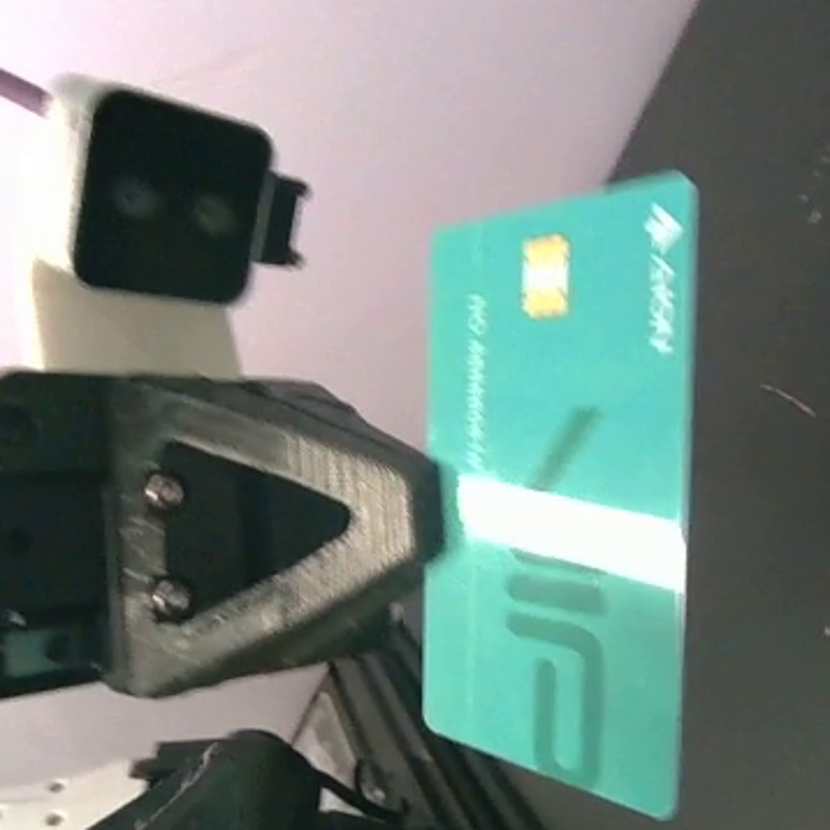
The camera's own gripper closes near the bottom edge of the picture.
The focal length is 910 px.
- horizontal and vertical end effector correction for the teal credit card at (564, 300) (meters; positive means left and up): 0.00, 0.04
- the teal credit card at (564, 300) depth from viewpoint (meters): 0.13
